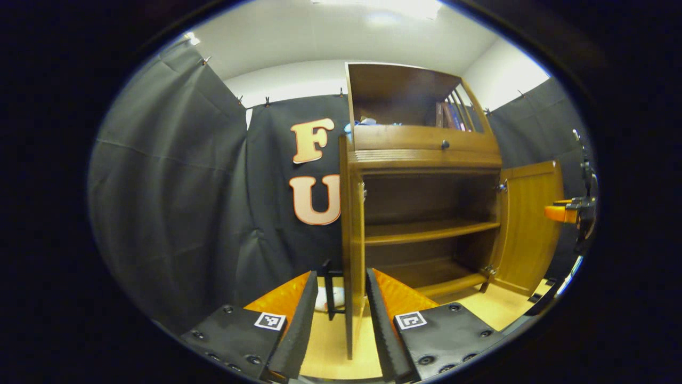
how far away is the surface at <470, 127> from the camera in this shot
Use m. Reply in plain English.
Roughly 0.551 m from the viewpoint.
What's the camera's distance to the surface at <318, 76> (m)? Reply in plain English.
I'd say 1.540 m.
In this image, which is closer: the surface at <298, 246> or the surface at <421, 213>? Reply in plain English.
The surface at <421, 213>, by the look of it.
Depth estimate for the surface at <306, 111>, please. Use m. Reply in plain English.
About 1.021 m.
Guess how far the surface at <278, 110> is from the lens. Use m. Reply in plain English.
About 1.034 m from the camera.
